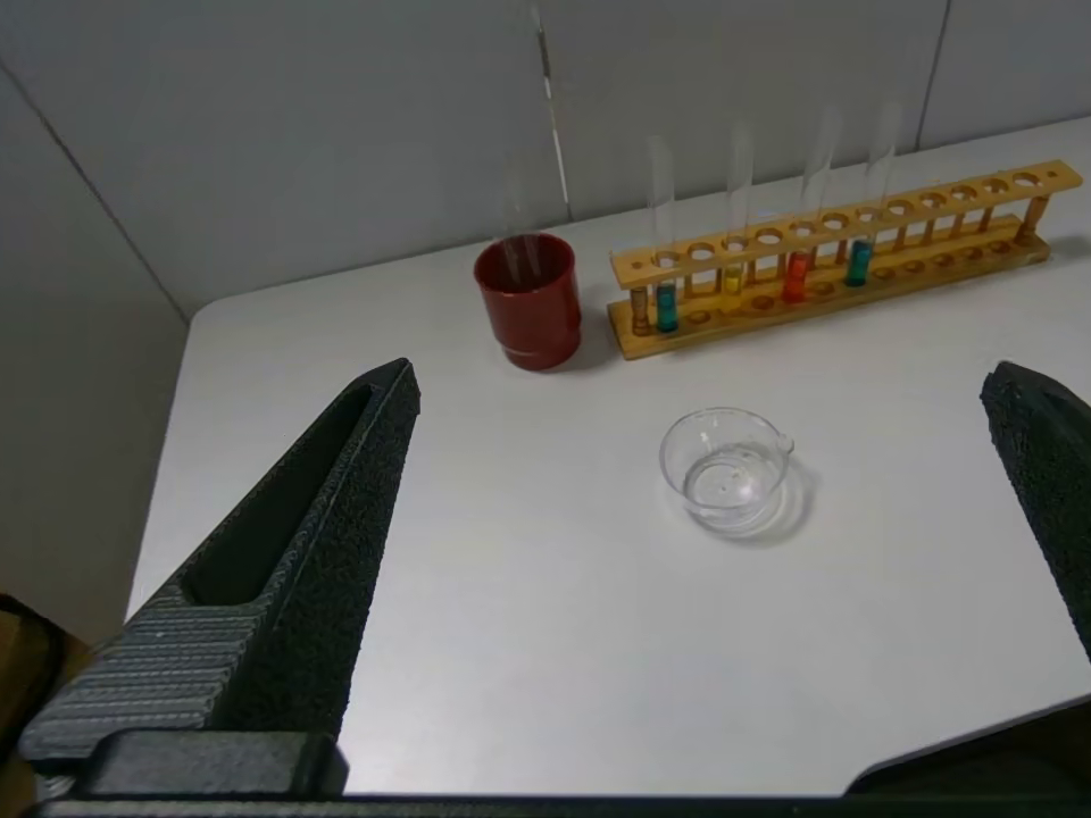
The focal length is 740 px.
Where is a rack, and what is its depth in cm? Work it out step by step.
Location: (831, 293)
Opposite edges: (608, 310), (1044, 211)
Size in the image = sqrt((1044 - 608)^2 + (310 - 211)^2) = 447 px
Physical size: about 39.8 cm
Depth = focal length * physical size / size in the image = 740 * 39.8 / 447 = 65.9 cm
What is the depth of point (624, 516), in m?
0.526
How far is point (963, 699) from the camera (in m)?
0.426
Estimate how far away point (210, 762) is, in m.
0.061
